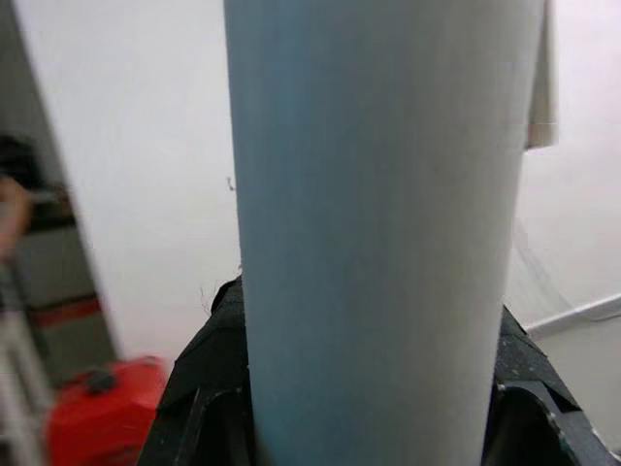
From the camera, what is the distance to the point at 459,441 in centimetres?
6.1

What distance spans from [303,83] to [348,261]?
0.026 meters

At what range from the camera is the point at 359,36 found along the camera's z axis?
0.168 ft

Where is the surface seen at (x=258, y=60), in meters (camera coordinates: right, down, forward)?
(-0.007, -0.024, 0.056)

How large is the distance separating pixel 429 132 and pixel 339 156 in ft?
0.042

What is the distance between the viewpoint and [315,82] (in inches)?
2.11

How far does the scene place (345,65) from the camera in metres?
0.052

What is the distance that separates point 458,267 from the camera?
0.058 meters

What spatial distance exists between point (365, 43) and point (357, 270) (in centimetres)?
3.1

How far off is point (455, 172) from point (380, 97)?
0.015m

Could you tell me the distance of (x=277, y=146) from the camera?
0.057 meters

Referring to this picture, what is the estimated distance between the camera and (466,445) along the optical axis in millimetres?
61

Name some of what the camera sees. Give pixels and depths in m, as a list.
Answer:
- leg (379, 233): 0.057 m

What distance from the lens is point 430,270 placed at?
2.27 inches

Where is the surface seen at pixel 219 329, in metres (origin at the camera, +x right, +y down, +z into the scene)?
(-0.016, 0.018, 0.071)
